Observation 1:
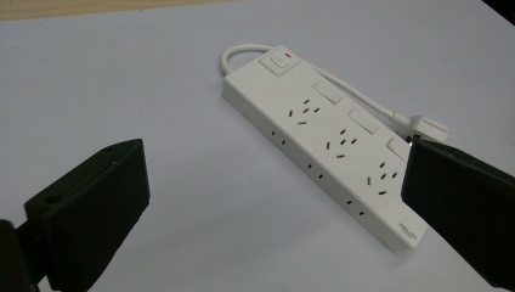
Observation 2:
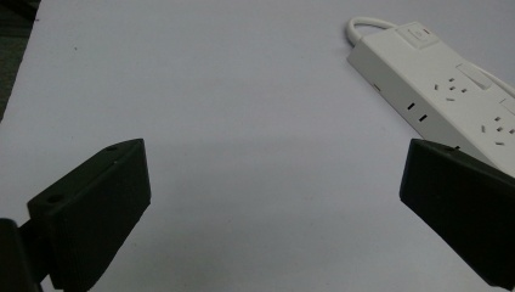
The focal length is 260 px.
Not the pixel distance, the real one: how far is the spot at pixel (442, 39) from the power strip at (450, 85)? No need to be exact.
about 0.12m

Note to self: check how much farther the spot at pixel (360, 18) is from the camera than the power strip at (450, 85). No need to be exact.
about 0.06m

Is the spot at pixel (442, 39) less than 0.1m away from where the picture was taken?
no

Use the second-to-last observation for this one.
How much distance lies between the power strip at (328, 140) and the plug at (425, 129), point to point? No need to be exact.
about 0.10m

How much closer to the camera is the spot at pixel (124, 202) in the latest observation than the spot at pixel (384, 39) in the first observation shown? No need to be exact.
0.29m

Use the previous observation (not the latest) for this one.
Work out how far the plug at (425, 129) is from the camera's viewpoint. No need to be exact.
about 0.25m

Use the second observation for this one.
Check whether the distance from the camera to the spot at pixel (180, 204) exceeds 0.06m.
yes

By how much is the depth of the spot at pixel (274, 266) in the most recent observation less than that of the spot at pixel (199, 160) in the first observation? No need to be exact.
0.09m

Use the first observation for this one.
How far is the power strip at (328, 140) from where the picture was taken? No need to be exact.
about 0.23m

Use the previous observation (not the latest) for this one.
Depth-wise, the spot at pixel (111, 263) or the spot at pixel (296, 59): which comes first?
the spot at pixel (111, 263)

